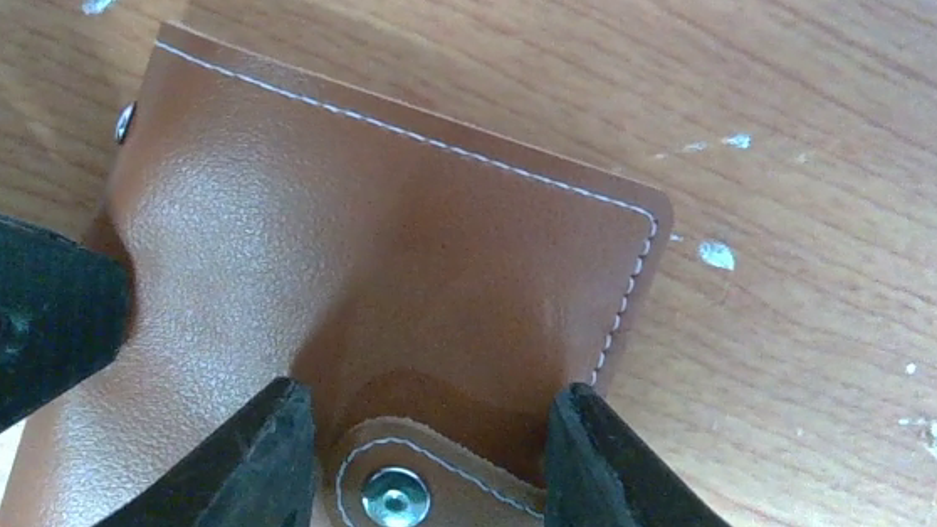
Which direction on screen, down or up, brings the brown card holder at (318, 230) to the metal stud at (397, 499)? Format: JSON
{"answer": "down"}
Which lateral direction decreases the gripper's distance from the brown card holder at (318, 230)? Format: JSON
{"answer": "left"}
